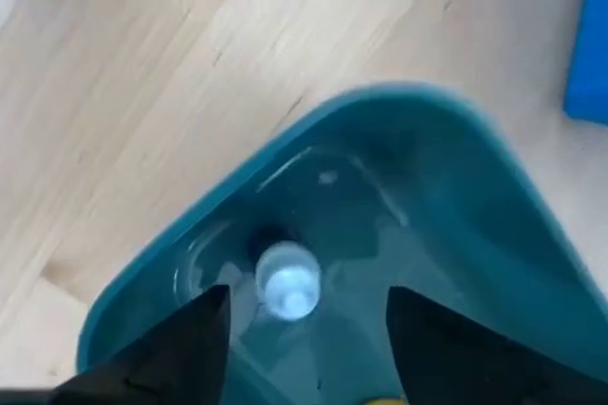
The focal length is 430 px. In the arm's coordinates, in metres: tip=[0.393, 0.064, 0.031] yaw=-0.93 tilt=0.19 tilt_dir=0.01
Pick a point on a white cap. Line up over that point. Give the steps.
White cap: at (286, 282)
Where the gripper would land: (314, 305)
Error right in the image ≈ -0.008 m
Error up in the image ≈ 0.008 m
Image right, in the arm's axes = (cos(yaw), sin(yaw)) = (cos(-0.93), sin(-0.93)) = (0.598, -0.802)
Image up, in the arm's axes = (-sin(yaw), cos(yaw)) = (0.802, 0.598)
Move = error right × image right + error up × image up = -0.008 × (0.598, -0.802) + 0.008 × (0.802, 0.598) = (0.002, 0.011) m
Goal = tip + move = (0.393, 0.064) + (0.002, 0.011) = (0.395, 0.075) m
Length of the move = √(0.002² + 0.011²) = 0.011 m
Lined up already (within 0.02 m)? 0.011 < 0.02, so yes
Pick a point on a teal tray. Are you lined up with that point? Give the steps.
Teal tray: at (484, 224)
Where the gripper would land: (314, 305)
Error right in the image ≈ 0.047 m
Error up in the image ≈ 0.020 m
Image right, in the arm's axes = (cos(yaw), sin(yaw)) = (cos(-0.93), sin(-0.93)) = (0.598, -0.802)
Image up, in the arm's axes = (-sin(yaw), cos(yaw)) = (0.802, 0.598)
Move = error right × image right + error up × image up = 0.047 × (0.598, -0.802) + 0.020 × (0.802, 0.598) = (0.044, -0.026) m
Goal = tip + move = (0.393, 0.064) + (0.044, -0.026) = (0.437, 0.038) m
Length of the move = √(0.044² + (-0.026)²) = 0.051 m
Lined up (within 0.02 m)? 0.051 ≥ 0.02, so no
